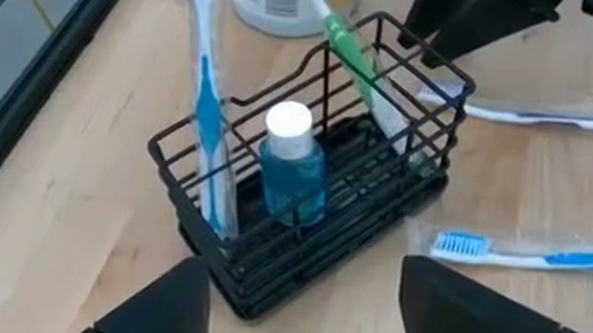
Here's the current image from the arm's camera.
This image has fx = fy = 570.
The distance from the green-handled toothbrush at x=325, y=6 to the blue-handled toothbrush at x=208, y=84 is 0.075 m.
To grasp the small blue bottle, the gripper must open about 0.034 m.
